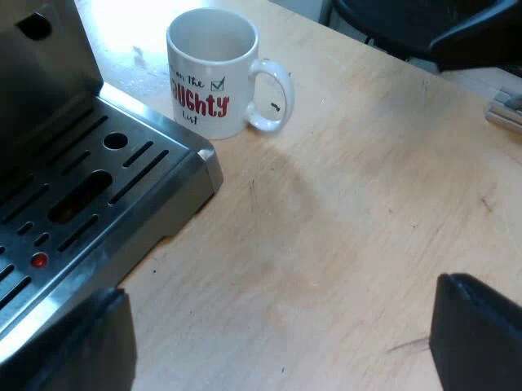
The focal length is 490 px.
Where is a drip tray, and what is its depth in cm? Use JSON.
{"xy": [106, 183], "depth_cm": 38.3}
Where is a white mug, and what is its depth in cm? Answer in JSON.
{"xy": [213, 44], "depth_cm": 47.9}
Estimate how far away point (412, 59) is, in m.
0.93
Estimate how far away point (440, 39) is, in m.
0.32
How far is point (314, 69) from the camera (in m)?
0.57
